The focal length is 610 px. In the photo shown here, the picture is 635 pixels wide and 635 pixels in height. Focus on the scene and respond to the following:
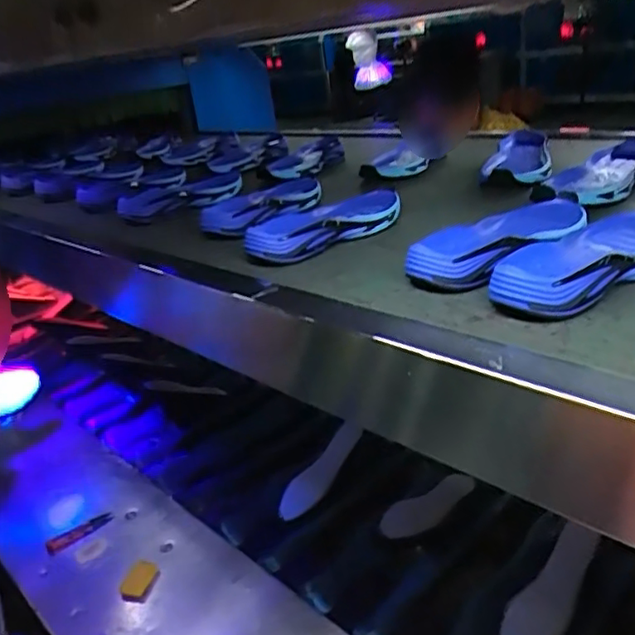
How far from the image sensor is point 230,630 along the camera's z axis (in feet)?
2.50

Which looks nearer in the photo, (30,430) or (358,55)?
(30,430)

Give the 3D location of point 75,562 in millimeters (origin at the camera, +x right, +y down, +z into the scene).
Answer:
(-356, 361, 901)

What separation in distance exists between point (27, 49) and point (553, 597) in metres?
0.85

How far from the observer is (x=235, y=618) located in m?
0.78

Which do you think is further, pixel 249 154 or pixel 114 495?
pixel 249 154

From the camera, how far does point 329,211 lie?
0.78 metres

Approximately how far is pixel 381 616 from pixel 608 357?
0.54 meters

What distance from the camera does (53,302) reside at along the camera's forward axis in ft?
6.85

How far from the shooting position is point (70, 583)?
867 millimetres

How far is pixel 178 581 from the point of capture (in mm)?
841

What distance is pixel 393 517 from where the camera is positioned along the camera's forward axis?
848 millimetres

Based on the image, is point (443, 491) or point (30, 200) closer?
point (443, 491)

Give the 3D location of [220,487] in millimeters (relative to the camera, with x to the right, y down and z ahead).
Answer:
(-184, 320, 1152)

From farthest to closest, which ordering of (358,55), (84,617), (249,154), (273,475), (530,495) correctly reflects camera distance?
(358,55), (249,154), (273,475), (530,495), (84,617)

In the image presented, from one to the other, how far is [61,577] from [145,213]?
551mm

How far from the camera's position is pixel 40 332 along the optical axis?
1.69 meters

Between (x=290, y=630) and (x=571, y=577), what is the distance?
352 mm

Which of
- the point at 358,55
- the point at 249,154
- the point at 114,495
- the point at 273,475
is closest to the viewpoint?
the point at 114,495

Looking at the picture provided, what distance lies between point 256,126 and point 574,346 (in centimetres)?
154.7

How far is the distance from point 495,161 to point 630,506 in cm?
52.0

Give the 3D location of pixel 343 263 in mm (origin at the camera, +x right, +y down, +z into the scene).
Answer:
(28, -59, 663)

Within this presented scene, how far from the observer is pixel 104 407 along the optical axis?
1.33m
